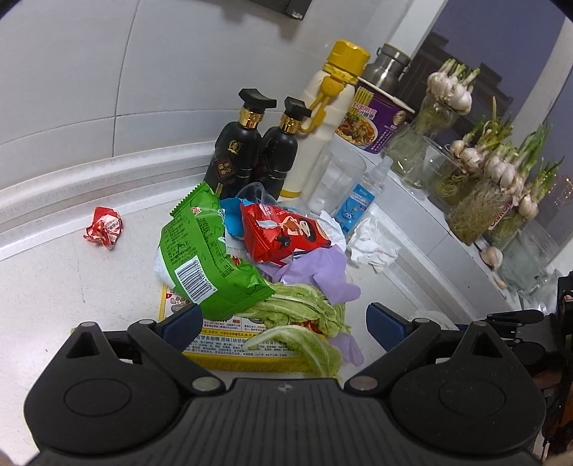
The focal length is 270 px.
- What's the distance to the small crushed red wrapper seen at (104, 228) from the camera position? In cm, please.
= 21.3
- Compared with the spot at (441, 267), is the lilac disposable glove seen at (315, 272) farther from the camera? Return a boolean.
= False
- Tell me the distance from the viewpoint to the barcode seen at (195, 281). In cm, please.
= 17.4
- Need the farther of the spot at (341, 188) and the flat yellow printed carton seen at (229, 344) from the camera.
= spot at (341, 188)
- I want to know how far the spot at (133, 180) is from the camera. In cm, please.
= 25.7
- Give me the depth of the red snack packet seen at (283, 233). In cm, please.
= 22.9
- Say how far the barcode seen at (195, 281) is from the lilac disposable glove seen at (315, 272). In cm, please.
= 11.9
